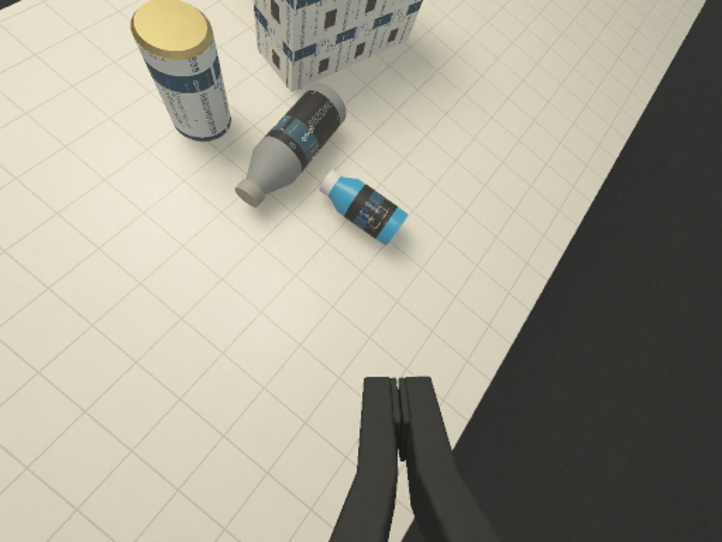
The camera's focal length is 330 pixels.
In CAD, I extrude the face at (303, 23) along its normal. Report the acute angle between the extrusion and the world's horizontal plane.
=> Roughly 0°.
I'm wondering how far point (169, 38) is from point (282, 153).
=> Roughly 13 centimeters.
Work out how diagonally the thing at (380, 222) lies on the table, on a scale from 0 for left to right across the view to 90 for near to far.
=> Roughly 33°.
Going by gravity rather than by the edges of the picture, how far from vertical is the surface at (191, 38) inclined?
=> Roughly 89°.
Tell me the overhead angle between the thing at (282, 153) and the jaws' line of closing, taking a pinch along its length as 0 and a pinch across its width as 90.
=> Roughly 58°.
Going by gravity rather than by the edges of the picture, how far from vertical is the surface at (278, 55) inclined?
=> Roughly 0°.
